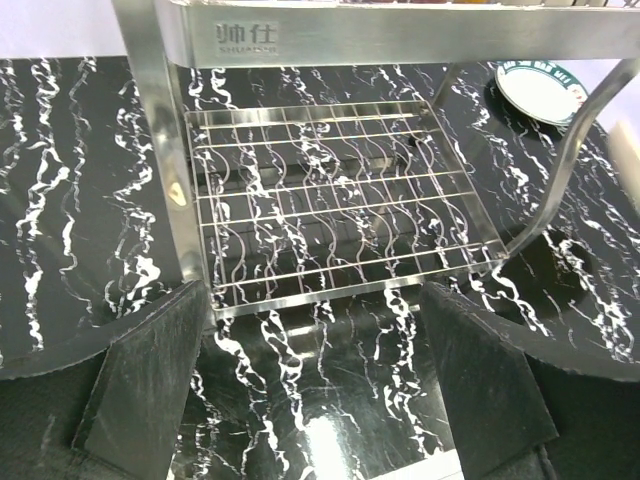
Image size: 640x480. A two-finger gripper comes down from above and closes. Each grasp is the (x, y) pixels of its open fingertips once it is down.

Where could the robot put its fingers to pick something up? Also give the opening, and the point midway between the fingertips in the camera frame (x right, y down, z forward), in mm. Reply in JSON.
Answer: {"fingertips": [[319, 285], [327, 310]], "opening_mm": 35, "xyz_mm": [3, 69, 495]}

